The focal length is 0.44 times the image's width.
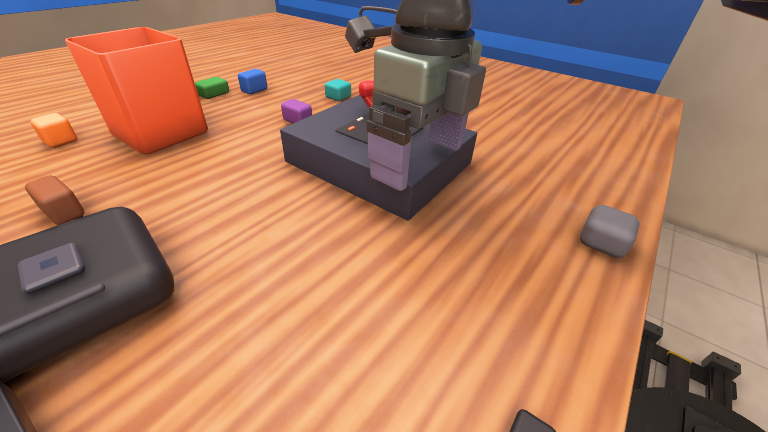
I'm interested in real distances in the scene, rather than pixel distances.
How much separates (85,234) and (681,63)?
1852 mm

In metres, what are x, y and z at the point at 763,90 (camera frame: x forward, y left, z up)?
(1.269, -1.356, 0.449)

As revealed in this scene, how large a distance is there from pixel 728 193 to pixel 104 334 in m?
2.047

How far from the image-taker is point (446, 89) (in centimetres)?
29.9

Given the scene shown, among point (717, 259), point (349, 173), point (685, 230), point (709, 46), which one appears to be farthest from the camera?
point (685, 230)

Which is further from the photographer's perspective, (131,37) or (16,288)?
(131,37)

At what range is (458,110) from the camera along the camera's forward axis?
301mm

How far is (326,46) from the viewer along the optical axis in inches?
36.70

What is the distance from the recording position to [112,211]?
31.9 cm

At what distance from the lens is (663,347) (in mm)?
1157

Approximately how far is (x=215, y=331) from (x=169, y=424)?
0.222ft

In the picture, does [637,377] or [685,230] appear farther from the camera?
[685,230]

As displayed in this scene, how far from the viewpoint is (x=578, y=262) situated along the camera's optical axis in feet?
1.157

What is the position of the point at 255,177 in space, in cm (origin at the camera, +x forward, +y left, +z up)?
(44.8, 16.2, 4.9)

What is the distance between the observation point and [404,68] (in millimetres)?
277

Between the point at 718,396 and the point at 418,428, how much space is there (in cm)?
125.4

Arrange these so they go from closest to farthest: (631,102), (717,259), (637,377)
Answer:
(631,102), (637,377), (717,259)

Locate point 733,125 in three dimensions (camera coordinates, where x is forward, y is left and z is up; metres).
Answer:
(1.362, -1.341, 0.347)

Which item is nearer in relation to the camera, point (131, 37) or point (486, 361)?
point (486, 361)

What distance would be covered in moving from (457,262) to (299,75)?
0.585 m

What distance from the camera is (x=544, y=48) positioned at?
90.7 centimetres

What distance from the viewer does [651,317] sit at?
1.247m

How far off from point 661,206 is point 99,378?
58.0 cm
